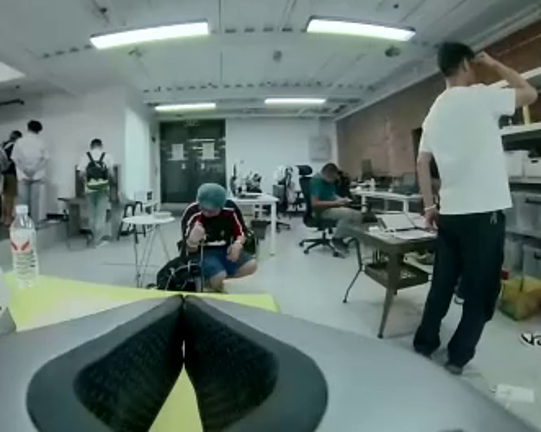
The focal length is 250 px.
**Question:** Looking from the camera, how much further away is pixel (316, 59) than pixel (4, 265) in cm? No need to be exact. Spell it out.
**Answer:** one hundred seventy-two centimetres

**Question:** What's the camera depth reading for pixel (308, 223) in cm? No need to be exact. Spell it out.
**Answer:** three hundred sixty-seven centimetres

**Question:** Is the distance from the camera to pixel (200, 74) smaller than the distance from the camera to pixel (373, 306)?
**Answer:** no

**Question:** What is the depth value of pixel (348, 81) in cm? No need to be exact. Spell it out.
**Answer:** four hundred fifty-four centimetres

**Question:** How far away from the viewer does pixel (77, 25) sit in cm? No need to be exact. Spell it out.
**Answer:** one hundred sixty-eight centimetres

